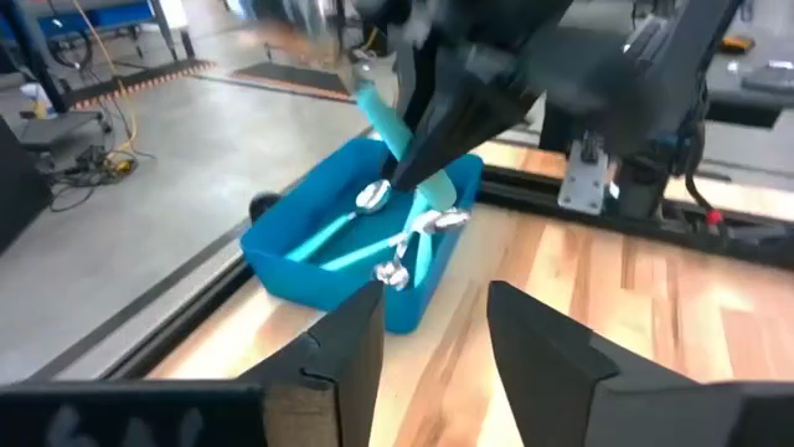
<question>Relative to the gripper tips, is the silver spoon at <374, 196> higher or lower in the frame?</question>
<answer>higher</answer>
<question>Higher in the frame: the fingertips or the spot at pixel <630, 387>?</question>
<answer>the fingertips</answer>
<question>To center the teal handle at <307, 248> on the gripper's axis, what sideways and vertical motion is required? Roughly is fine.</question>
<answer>left by 5 inches; down by 5 inches</answer>
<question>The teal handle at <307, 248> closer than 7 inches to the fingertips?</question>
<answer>no</answer>
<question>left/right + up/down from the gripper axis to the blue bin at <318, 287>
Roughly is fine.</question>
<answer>left by 3 inches; down by 5 inches</answer>
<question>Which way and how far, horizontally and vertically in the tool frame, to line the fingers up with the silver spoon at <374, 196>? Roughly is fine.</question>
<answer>left by 2 inches; down by 3 inches</answer>
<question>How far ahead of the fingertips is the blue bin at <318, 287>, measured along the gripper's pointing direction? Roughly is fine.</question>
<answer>9 inches</answer>
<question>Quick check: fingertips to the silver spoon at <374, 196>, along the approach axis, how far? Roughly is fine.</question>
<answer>16 inches</answer>
